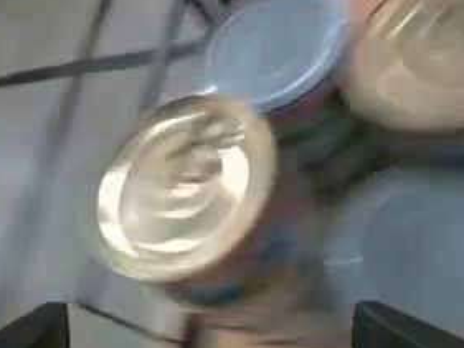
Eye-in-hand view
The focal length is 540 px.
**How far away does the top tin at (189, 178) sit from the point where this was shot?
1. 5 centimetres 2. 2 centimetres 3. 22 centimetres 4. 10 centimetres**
3

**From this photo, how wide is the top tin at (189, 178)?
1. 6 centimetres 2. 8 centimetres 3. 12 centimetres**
2

